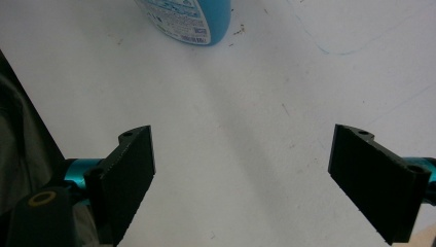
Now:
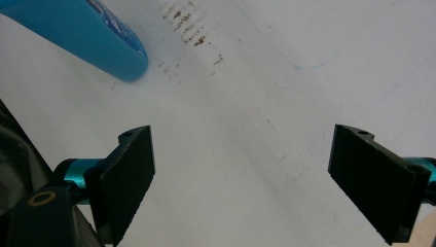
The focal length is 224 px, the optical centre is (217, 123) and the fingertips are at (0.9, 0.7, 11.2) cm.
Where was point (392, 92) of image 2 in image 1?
[422, 93]
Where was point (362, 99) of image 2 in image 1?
[388, 96]
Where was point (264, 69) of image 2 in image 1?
[288, 48]
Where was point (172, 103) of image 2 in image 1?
[182, 70]
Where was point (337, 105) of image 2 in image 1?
[360, 99]
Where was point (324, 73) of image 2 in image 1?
[352, 62]
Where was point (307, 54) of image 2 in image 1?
[338, 38]
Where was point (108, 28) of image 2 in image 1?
out of view
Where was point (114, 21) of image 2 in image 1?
out of view
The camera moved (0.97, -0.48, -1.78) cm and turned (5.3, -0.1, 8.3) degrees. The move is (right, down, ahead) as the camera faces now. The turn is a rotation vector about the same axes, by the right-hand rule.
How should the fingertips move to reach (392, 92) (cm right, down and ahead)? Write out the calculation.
In image 1: (422, 93)
Lens distortion: small
With the camera's turn undone = (422, 93) rotated by (-5.3, 0.1, -8.3) degrees = (415, 85)
Shift in x = 415 - 392 = 23 px
Pixels from centre = 415 - 217 = 198 px
Depth = (focal length * move right - pixels from centre * move ahead) / shift = (224 * 0.97 - 198 * (-1.78)) / 23 = (217.28 - (-352.44)) / 23 = 569.72 / 23 = 24.8 cm
Right of the camera: about 19.6 cm
Down from the camera: about -3.5 cm
From the fingertips = (right, down, depth) - fingertips = (19.6, -3.5, 24.8) - (0.9, 0.7, 11.2) = (18.7, -4.2, 13.6) cm
Is that point where the fingertips would close? no
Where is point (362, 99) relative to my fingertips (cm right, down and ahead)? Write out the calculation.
In image 1: (388, 96)
Lens distortion: small
With the camera's turn undone = (388, 96) rotated by (-5.3, 0.1, -8.3) degrees = (382, 93)
Shift in x = 382 - 362 = 20 px
Pixels from centre = 382 - 217 = 165 px
Depth = (focal length * move right - pixels from centre * move ahead) / shift = (224 * 0.97 - 165 * (-1.78)) / 20 = (217.28 - (-293.7)) / 20 = 510.98 / 20 = 25.5 cm
Right of the camera = (x - centre x) * depth / focal length = (362 - 217) * 25.5 / 224 = 16.5 cm
Down from the camera = (y - centre y) * depth / focal length = (99 - 123) * 25.5 / 224 = -2.7 cm
From the fingertips = (right, down, depth) - fingertips = (16.5, -2.7, 25.5) - (0.9, 0.7, 11.2) = (15.6, -3.4, 14.3) cm
Is that point where the fingertips would close? no
